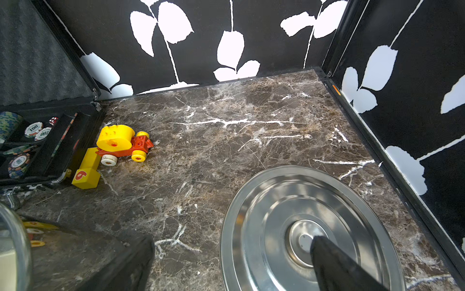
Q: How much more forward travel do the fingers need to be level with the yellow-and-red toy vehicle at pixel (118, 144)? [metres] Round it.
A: 0.23 metres
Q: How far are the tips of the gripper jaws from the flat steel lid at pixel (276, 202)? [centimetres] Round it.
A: 21 centimetres
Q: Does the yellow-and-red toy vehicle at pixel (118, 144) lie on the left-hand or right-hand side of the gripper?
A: left
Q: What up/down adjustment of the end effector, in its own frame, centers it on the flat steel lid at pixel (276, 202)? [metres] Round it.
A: down 0.12 metres
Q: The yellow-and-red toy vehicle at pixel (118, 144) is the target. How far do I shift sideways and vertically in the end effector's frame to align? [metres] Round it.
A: left 0.23 metres and down 0.05 metres
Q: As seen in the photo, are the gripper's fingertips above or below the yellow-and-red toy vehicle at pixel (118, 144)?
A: below
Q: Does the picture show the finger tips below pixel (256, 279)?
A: no
